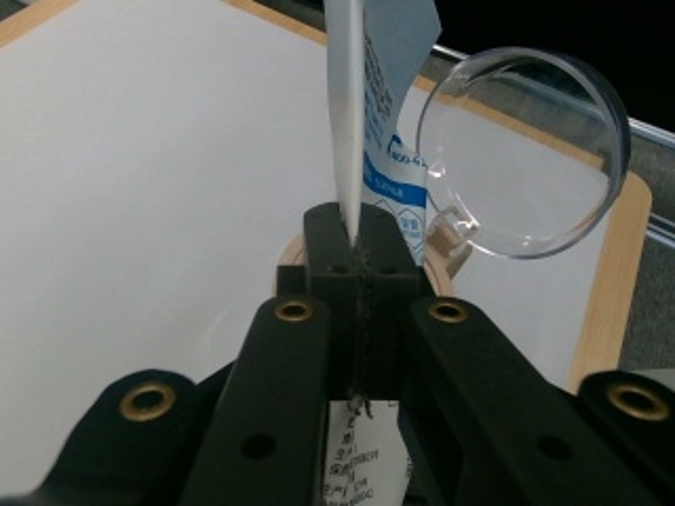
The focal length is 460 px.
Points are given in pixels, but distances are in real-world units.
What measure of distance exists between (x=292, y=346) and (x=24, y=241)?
0.296 m

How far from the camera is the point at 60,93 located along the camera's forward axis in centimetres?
35.9

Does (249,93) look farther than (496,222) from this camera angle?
Yes

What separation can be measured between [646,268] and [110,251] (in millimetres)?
1303

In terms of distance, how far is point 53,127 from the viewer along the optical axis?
340 millimetres

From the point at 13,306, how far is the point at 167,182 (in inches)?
5.00

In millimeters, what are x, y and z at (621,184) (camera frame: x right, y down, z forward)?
(94, -23, 155)

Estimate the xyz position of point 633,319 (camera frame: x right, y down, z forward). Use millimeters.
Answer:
(701, 158, 1115)

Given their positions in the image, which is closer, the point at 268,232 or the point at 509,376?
the point at 509,376

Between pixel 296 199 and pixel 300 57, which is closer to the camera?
pixel 296 199

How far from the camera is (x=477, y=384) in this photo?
0.206ft

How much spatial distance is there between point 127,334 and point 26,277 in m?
0.078

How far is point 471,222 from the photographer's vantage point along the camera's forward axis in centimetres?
20.4

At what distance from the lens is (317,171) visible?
0.352 m

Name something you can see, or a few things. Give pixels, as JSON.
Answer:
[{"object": "clear lid", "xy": [528, 159]}]

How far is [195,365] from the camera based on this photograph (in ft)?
0.866

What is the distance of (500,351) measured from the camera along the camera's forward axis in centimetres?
7.0

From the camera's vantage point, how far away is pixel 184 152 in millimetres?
344
